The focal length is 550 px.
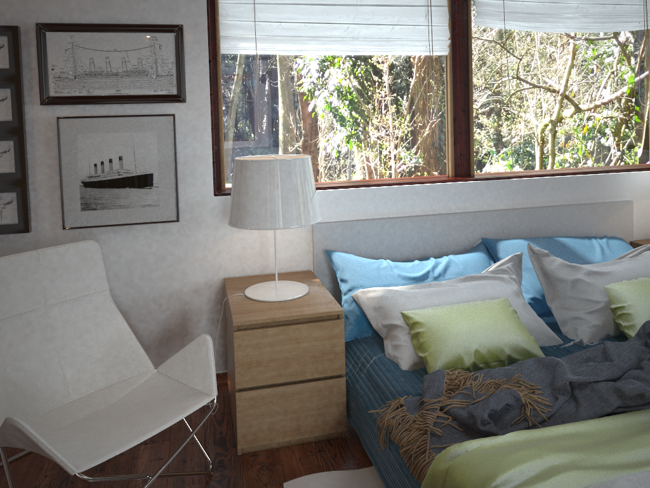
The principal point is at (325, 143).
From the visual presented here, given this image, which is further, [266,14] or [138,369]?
[266,14]

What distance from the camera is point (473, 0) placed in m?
3.08

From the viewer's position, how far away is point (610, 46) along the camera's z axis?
3.30 meters

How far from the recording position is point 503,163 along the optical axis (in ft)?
10.4

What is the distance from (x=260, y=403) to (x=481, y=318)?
900mm

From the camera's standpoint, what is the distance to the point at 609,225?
10.3 feet

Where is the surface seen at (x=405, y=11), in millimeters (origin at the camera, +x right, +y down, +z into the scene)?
(430, -707, 2963)

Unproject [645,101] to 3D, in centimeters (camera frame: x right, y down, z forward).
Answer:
(195, -26, 337)

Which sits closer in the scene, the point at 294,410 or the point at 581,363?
the point at 581,363

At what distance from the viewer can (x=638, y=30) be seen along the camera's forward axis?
3342 millimetres

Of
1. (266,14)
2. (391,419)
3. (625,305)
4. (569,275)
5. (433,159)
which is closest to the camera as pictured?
(391,419)

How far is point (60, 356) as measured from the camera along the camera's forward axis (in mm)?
2018

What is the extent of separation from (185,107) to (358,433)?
157 cm

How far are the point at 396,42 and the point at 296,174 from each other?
3.47ft

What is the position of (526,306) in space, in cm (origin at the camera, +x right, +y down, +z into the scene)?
(85, 69, 235)

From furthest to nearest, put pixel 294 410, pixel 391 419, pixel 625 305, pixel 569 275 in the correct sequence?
1. pixel 569 275
2. pixel 625 305
3. pixel 294 410
4. pixel 391 419

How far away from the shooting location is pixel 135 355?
7.04ft

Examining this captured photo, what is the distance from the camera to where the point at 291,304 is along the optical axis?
7.36 ft

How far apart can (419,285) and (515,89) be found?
1368 millimetres

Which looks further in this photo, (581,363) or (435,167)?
(435,167)

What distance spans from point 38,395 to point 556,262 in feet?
7.10

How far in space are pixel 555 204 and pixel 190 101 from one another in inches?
80.6

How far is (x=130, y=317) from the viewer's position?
258 cm
